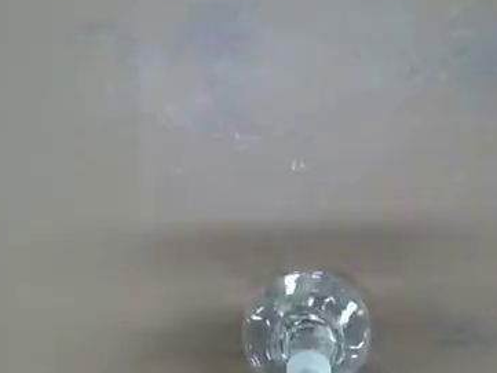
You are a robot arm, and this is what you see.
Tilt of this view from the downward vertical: 5°
